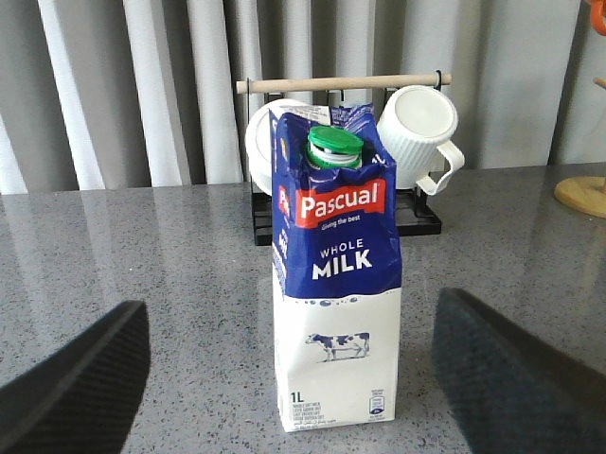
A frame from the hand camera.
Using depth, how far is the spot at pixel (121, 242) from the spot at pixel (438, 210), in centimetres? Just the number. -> 39.9
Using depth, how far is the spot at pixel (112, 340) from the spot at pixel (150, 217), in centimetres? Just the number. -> 54.5
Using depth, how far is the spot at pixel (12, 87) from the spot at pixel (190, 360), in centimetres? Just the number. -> 51.0
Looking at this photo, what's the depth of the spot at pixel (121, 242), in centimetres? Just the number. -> 55.0
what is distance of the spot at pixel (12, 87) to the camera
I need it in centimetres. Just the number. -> 65.2
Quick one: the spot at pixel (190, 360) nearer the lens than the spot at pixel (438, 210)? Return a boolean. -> True
